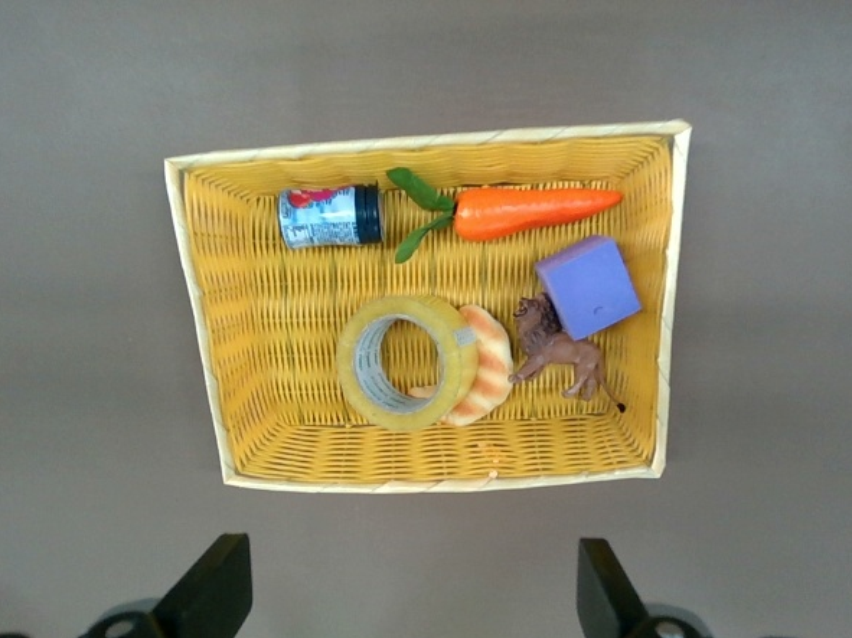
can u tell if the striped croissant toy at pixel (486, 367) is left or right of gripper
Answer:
right
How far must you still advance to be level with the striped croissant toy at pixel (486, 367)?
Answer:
around 0.322 m
